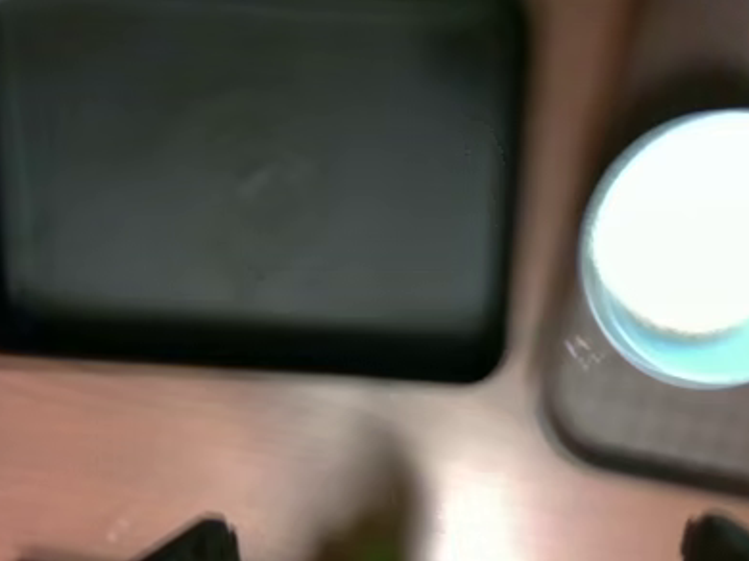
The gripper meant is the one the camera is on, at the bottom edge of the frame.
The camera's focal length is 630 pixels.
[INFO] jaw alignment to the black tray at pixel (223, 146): Left: 0.12 meters; up: 0.02 meters
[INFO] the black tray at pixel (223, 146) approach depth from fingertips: 0.25 meters
